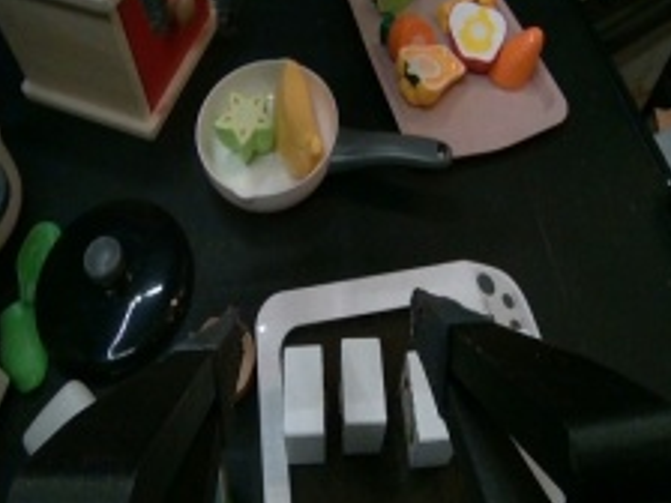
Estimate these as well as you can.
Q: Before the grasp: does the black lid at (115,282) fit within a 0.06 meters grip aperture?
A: no
